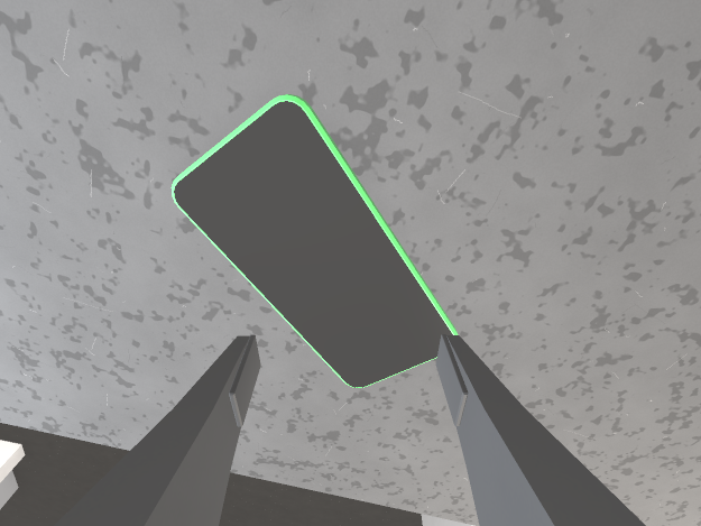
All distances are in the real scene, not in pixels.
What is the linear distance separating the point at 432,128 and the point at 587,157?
6.7cm

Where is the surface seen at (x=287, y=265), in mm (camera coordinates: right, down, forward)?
(-31, 1, 162)

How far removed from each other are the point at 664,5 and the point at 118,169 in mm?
221

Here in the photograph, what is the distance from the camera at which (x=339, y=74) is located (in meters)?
0.128

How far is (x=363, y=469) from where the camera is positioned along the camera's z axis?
264mm

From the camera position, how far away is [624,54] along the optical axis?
0.122 metres

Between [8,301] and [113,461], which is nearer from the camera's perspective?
[8,301]

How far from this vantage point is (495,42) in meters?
0.121

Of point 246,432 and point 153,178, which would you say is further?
point 246,432

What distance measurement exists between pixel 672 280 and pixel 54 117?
0.298 m

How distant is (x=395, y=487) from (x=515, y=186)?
0.258 m

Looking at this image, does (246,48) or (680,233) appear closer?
(246,48)

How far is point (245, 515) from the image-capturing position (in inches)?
71.79

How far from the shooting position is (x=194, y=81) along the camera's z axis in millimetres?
131

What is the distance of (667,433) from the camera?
227 millimetres

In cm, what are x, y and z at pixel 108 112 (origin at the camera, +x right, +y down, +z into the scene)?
(-10.2, -6.3, 13.8)

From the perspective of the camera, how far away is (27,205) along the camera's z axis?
16.1 cm

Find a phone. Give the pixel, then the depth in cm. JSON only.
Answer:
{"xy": [313, 243], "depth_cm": 15.6}
